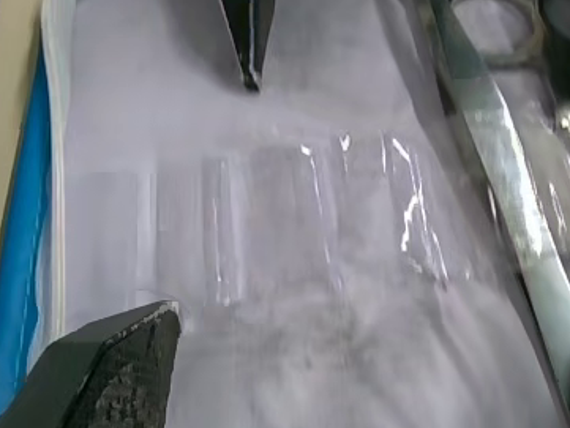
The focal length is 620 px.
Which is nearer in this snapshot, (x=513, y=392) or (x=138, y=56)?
(x=513, y=392)

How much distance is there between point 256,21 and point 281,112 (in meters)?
0.020

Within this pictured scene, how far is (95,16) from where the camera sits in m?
0.155

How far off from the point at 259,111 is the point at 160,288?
0.045 m

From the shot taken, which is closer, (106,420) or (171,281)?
(106,420)

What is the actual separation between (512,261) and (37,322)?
0.087 metres

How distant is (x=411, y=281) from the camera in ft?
0.362

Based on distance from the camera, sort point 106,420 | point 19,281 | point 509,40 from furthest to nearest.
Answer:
1. point 509,40
2. point 19,281
3. point 106,420

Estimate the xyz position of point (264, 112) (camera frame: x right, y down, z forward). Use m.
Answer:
(-0.004, -0.022, 0.136)

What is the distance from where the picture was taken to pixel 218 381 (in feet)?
0.343

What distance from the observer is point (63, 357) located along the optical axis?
0.073 metres

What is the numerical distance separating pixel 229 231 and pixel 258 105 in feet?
0.106

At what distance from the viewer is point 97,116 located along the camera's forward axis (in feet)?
0.459

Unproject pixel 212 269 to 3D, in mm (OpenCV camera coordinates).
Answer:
(-13, 10, 116)

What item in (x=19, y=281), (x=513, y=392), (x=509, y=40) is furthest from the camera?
(x=509, y=40)

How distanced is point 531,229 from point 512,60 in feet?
0.145

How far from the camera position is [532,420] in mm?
95

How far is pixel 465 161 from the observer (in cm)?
12.3

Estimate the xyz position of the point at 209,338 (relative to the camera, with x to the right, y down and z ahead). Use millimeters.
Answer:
(-13, 22, 109)

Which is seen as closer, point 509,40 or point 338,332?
point 338,332

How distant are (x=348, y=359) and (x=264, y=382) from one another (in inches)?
0.58

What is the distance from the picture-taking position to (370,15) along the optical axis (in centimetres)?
15.0

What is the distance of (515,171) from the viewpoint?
0.121 metres
